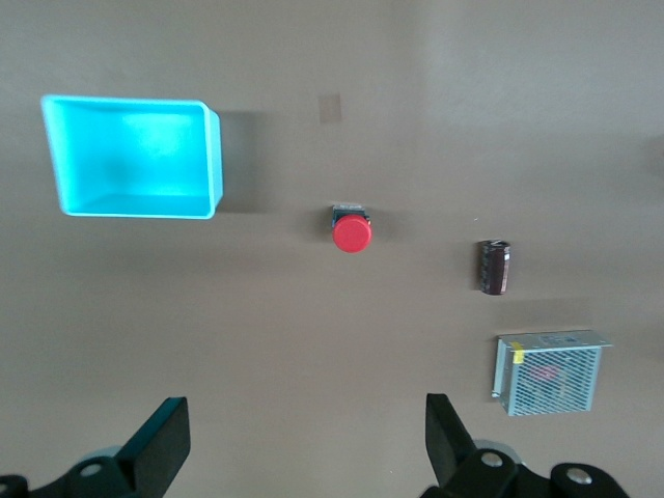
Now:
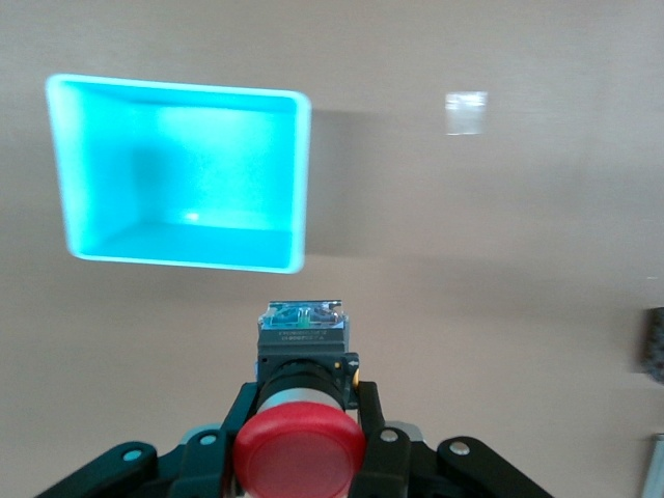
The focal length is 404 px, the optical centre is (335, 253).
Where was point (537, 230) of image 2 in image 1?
[390, 188]
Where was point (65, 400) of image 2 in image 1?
[63, 333]
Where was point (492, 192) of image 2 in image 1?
[355, 163]
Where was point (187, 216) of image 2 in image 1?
[142, 189]
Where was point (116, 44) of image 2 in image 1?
[86, 71]
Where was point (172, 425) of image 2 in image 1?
[144, 348]
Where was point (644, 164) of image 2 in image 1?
[456, 139]
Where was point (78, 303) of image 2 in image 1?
[69, 257]
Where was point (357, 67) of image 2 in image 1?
[252, 81]
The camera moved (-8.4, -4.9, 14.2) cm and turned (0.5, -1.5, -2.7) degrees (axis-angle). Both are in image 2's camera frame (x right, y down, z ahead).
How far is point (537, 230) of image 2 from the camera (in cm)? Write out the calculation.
Match in image 1: (390, 188)
Lens distortion: small
With the camera's turn undone = (390, 188) rotated by (-0.5, 1.5, 2.7) degrees = (404, 194)
Parallax in x = 404 - 537 = -133 px
Pixels from centre = 404 - 335 = 69 px
Depth = (focal length * move right - pixels from centre * move ahead) / parallax = (404 * (-8.4) - 69 * 14.2) / (-133) = (-3393.6 - 979.8) / (-133) = -4373.4 / (-133) = 32.9 cm
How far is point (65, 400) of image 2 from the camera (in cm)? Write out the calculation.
Match in image 1: (63, 333)
Lens distortion: small
With the camera's turn undone = (63, 333) rotated by (-0.5, 1.5, 2.7) degrees = (74, 323)
Parallax in y = 323 - 400 = -77 px
Pixels from centre = 323 - 253 = 70 px
Depth = (focal length * move down - pixels from centre * move ahead) / parallax = (404 * (-4.9) - 70 * 14.2) / (-77) = (-1979.6 - 994) / (-77) = -2973.6 / (-77) = 38.6 cm
